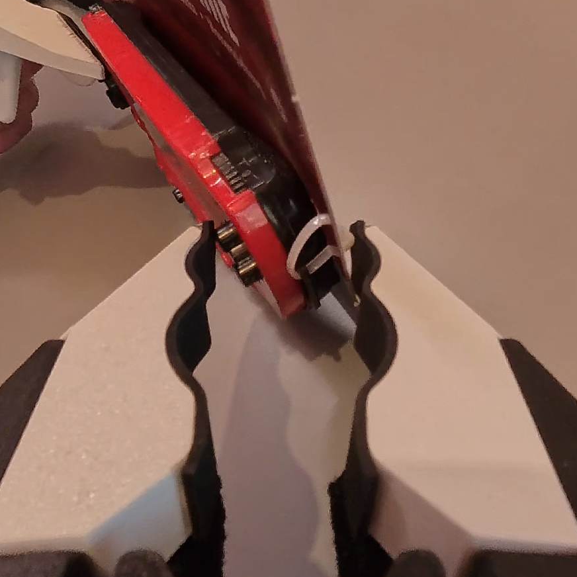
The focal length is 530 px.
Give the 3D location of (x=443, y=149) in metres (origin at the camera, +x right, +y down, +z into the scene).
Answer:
(0.063, -0.058, 0.218)

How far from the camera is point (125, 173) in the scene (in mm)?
287

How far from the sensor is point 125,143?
30.0 centimetres

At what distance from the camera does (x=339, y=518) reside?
0.165 m

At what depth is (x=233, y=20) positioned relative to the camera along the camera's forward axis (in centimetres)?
11.8

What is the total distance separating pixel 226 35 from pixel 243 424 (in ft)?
0.417

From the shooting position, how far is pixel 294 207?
0.451 ft

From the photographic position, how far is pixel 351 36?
0.272m

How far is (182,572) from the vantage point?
0.173 meters

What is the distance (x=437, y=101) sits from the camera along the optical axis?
0.757 ft

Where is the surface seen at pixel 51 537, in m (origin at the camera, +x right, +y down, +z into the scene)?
(-0.028, 0.029, 0.063)

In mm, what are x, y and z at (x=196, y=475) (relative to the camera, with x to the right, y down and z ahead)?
(-13, 25, 73)

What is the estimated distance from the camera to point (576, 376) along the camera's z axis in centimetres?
16.0
